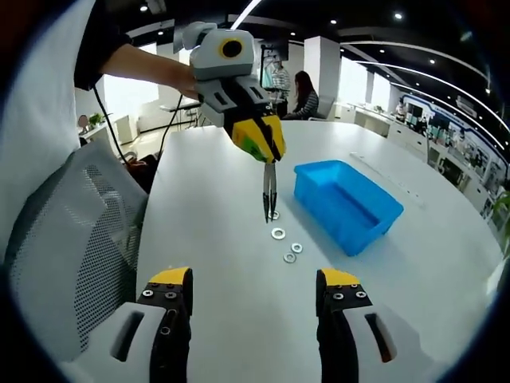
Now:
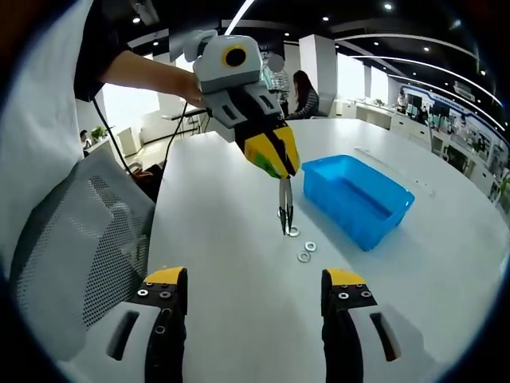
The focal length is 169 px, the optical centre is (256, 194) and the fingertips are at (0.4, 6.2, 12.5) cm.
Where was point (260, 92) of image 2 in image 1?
[251, 84]
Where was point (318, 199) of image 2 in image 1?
[308, 202]
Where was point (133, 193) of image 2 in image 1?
[127, 183]
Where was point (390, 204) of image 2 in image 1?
[378, 213]
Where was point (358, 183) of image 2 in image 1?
[349, 189]
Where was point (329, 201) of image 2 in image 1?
[319, 205]
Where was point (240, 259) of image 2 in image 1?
[227, 256]
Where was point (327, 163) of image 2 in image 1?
[320, 167]
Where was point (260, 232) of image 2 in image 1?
[247, 231]
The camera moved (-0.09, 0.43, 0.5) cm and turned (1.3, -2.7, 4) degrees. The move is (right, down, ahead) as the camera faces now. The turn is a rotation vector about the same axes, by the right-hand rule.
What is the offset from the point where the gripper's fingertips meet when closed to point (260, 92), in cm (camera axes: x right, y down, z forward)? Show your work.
Match in image 1: (251, 84)
Lens distortion: too large to triangulate
Estimated depth ≈ 17.3 cm
Right of the camera ≈ 0.5 cm
Down from the camera ≈ -12.0 cm
Offset = (right, down, depth) − fingertips = (0.5, -12.0, 17.3) − (0.4, 6.2, 12.5) = (0.1, -18.2, 4.8) cm
Would the fingertips close on that exact spot? no
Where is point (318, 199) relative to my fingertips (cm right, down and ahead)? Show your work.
Match in image 1: (308, 202)
Lens distortion: small
With the camera's turn undone = (308, 202) rotated by (-1.3, 2.7, -4) degrees = (317, 202)
Disparity in y = 202 − 199 = 3 px, too small to triangulate
Estimated depth ≈ 24.8 cm
Right of the camera ≈ 9.6 cm
Down from the camera ≈ 0.6 cm
Offset = (right, down, depth) − fingertips = (9.6, 0.6, 24.8) − (0.4, 6.2, 12.5) = (9.2, -5.6, 12.3) cm
Would the fingertips close on that exact spot? no
